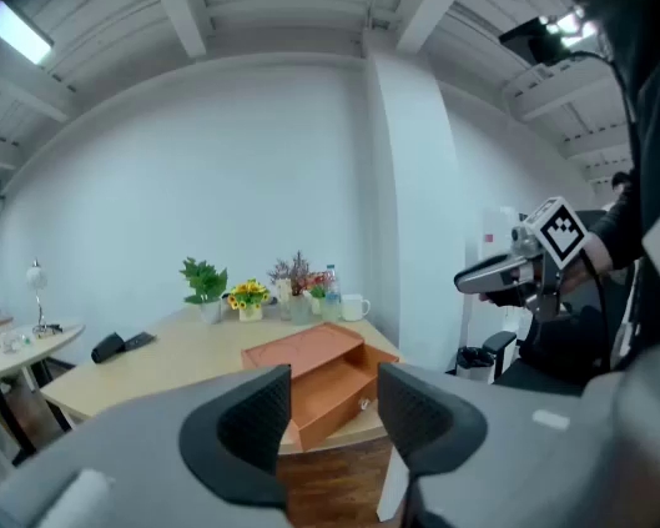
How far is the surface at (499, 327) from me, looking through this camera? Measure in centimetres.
109.7
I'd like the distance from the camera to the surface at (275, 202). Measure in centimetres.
119.8
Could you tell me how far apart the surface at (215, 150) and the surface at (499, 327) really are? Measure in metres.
2.453
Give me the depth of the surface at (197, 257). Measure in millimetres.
1130
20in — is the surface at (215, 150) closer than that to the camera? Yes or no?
no
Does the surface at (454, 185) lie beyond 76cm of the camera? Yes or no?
yes
